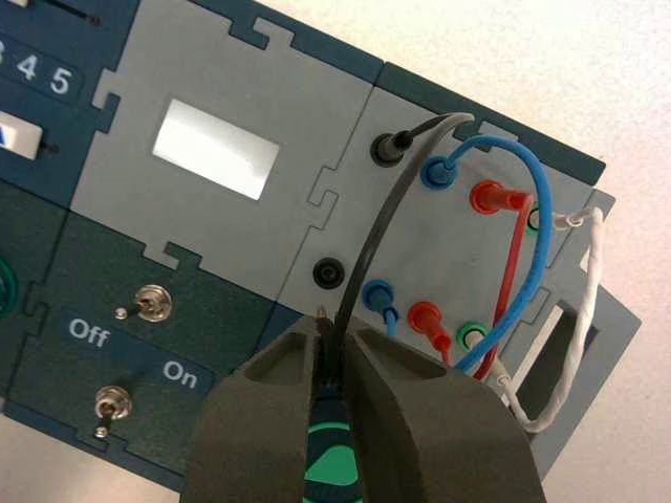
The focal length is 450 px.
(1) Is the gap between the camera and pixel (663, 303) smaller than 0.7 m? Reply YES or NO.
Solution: YES
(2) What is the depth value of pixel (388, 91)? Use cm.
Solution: 18.3 cm
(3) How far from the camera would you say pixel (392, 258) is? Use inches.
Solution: 7.7 in
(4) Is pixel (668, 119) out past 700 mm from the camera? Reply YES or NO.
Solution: NO
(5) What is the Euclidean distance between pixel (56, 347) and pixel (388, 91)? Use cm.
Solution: 18.9 cm
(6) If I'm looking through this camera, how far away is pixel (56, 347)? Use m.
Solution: 0.199 m
